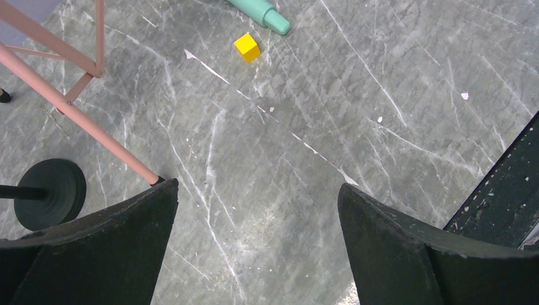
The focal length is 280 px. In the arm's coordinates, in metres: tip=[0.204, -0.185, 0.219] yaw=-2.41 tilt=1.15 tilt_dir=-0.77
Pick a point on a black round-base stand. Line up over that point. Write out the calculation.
Black round-base stand: pixel (49, 193)
Going straight down, the gripper lands at: (291, 209)
Error right in the picture ≈ -0.349 m
Error up in the picture ≈ 0.022 m
Picture right, in the arm's axes = (cos(yaw), sin(yaw)) = (cos(-2.41), sin(-2.41)) = (-0.744, -0.668)
Picture up, in the arm's axes = (-sin(yaw), cos(yaw)) = (0.668, -0.744)
Move = error right * picture right + error up * picture up = -0.349 * (-0.744, -0.668) + 0.022 * (0.668, -0.744) = (0.274, 0.217) m
New position = tip + move = (0.204, -0.185) + (0.274, 0.217) = (0.478, 0.032) m
Length of the move = sqrt(0.274^2 + 0.217^2) = 0.350 m
Lined up to begin with (within 0.02 m)? 0.350 >= 0.02, so no
